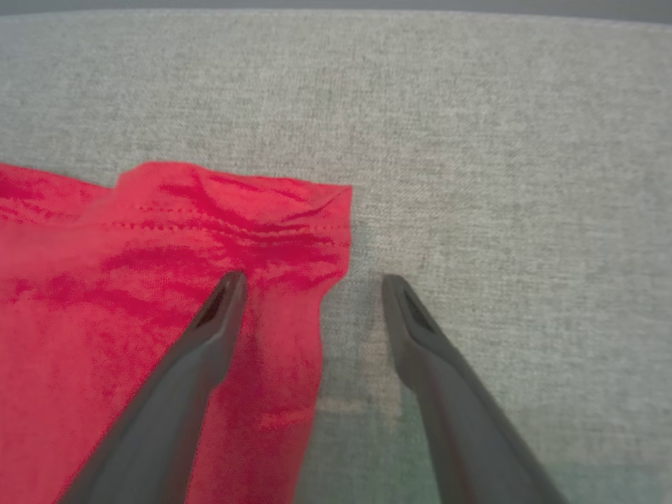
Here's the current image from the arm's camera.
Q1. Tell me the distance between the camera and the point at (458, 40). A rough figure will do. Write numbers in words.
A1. thirteen centimetres

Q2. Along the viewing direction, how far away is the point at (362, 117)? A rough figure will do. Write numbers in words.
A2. thirteen centimetres

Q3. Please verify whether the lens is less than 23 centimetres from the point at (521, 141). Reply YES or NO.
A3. YES

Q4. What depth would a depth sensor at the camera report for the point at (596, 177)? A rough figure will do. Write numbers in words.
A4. twelve centimetres

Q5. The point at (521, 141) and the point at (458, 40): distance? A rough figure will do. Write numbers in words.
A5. five centimetres

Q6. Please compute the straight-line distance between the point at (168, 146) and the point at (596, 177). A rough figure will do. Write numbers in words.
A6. fifteen centimetres

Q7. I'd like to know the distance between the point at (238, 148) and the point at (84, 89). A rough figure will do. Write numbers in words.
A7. seven centimetres

